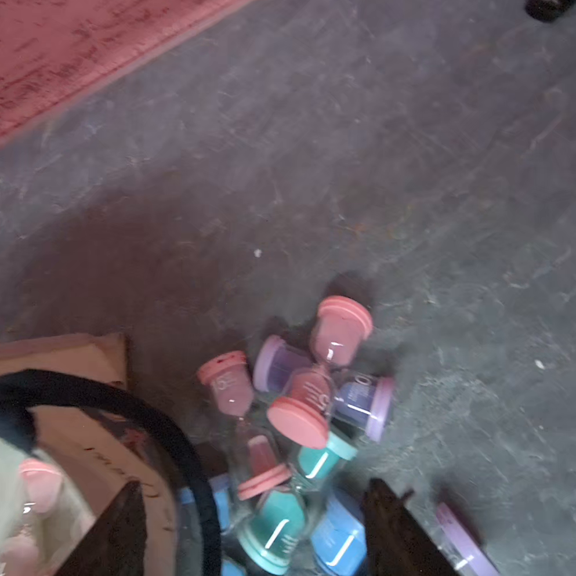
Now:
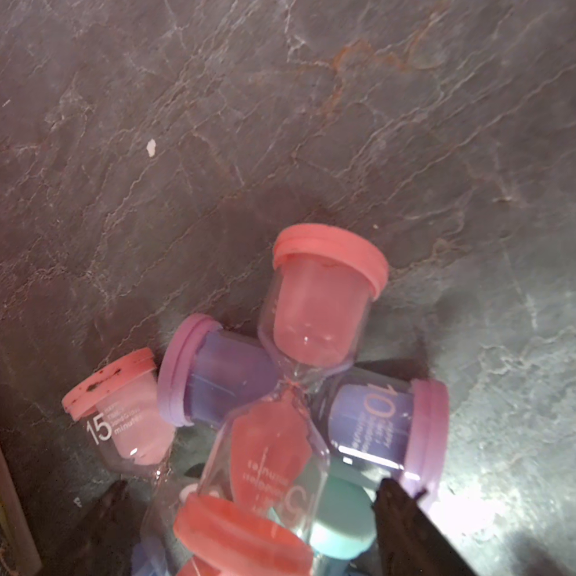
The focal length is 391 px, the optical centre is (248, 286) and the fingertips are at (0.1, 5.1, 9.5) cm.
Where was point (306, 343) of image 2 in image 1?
[330, 353]
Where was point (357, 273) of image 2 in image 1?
[358, 321]
